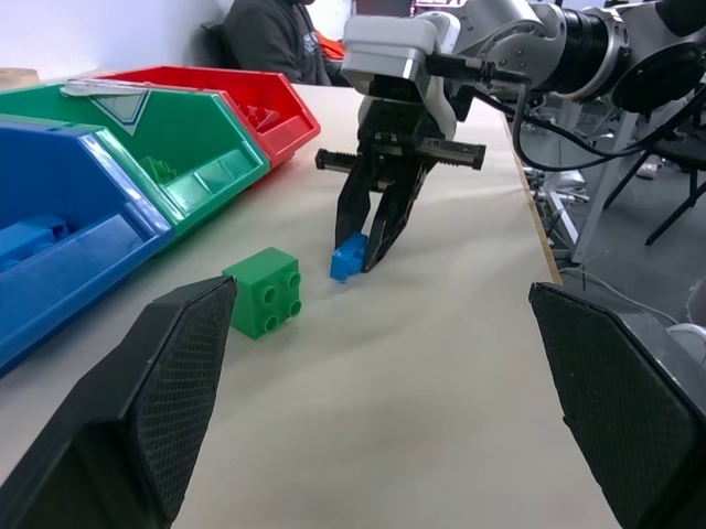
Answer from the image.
| the small blue block at pixel (346, 263) depth | 24 cm |
